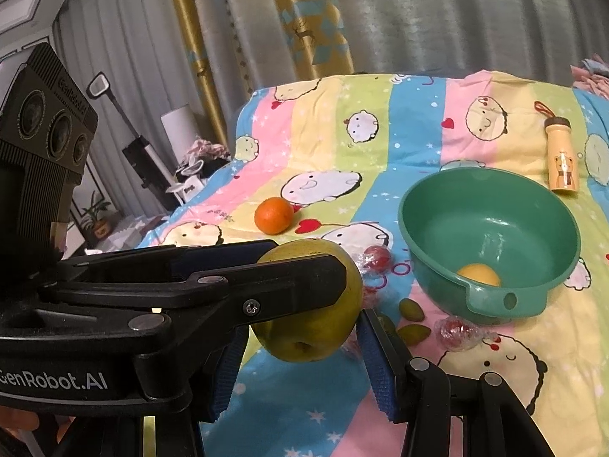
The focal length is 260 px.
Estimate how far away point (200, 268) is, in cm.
12.5
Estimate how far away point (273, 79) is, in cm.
95.9
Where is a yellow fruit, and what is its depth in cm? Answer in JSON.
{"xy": [477, 272], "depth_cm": 19.2}
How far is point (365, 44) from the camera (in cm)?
72.1
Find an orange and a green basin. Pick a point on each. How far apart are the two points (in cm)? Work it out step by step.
Orange: at (274, 213), depth ≈ 40.4 cm
Green basin: at (461, 217), depth ≈ 30.7 cm
Difference in the image plane ≈ 25.8 cm
Depth difference = 40.4 - 30.7 = 9.7 cm
Distance = √(difference in the image plane² + depth difference²) = √(25.8² + 9.7²) = 27.6 cm
